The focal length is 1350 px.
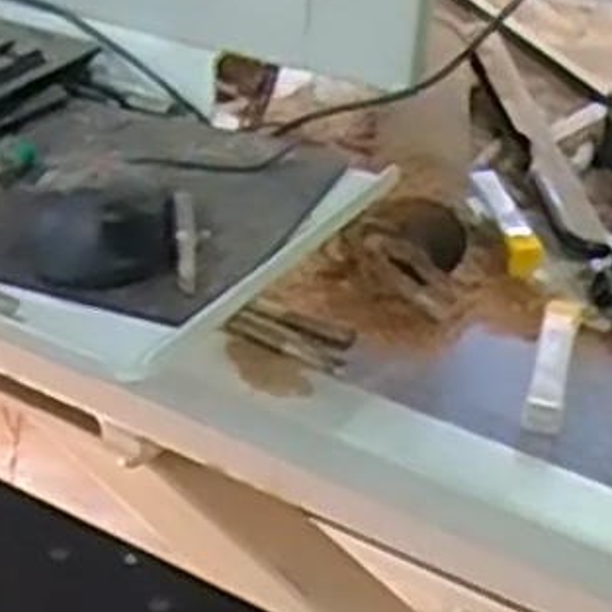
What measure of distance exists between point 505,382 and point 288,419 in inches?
5.43

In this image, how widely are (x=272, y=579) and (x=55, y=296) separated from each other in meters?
0.741

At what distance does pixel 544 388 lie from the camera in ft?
2.181

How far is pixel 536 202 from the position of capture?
83.8 cm

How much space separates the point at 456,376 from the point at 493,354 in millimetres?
30

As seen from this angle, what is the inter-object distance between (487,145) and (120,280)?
1.242ft

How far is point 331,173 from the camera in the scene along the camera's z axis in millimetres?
691

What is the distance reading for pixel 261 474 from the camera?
43.20 inches

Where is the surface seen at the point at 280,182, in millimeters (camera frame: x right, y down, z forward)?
(-13, -61, 673)

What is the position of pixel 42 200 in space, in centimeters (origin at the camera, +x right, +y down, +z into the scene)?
(-11.9, -4.8, 60.1)

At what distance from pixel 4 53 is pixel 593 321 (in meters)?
0.349

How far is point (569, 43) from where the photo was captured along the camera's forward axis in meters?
1.034

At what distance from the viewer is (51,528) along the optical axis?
79.4 centimetres

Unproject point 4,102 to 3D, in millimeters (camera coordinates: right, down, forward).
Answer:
(-157, -106, 699)

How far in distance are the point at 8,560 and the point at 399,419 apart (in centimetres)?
25.4

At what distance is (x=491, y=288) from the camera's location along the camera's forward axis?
771mm

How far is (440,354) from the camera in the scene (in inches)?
28.37

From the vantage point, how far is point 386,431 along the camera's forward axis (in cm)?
66.2
